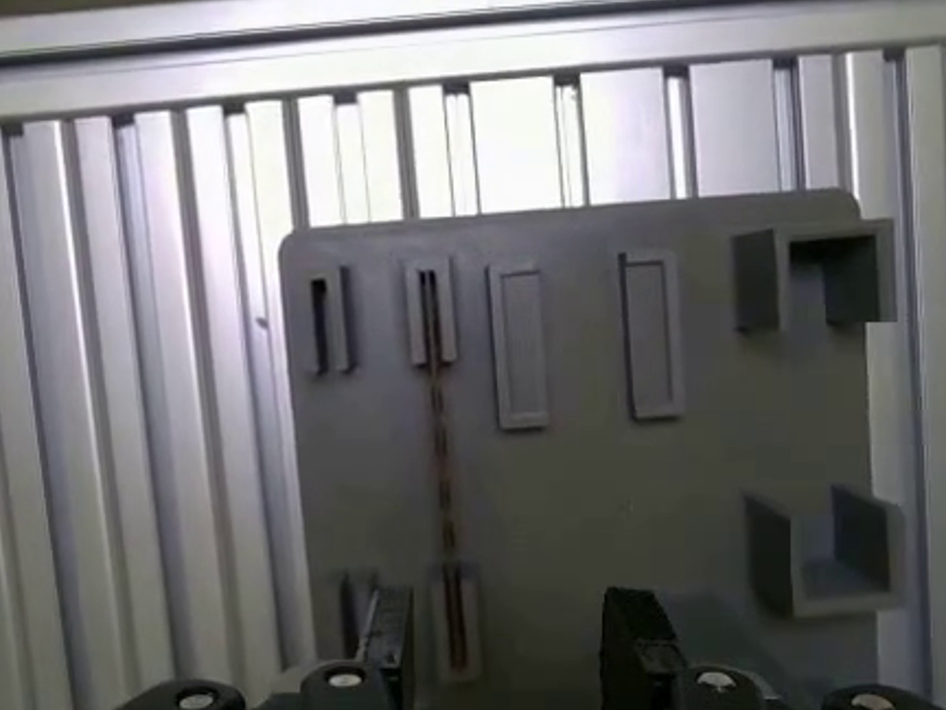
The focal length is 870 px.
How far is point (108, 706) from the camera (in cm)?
32.0
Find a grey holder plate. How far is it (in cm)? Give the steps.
Position in the image: (655, 380)
Edge pixels: (304, 524), (867, 478)
Size in pixels = √((867 - 304)² + (524 - 478)²) = 565 px
Real size ≈ 20.4 cm
Depth = focal length · real size / size in pixels = 870 · 20.4 / 565 = 31.4 cm
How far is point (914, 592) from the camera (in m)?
0.32
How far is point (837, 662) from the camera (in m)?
0.32
